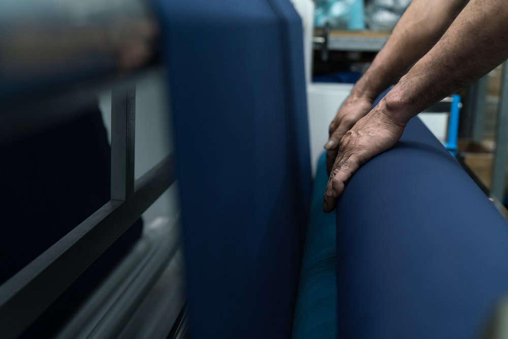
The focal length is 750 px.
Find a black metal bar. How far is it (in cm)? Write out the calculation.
Pixel: (122, 142)
Edges: (121, 199), (123, 85)
Size in pixels = sqrt((123 - 121)^2 + (199 - 85)^2) = 114 px
Physical size: about 19.0 cm
Depth = focal length * physical size / size in pixels = 750 * 19.0 / 114 = 125.0 cm
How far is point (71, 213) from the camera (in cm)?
163.3
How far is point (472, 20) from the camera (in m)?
1.07
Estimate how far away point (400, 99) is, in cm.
117.9
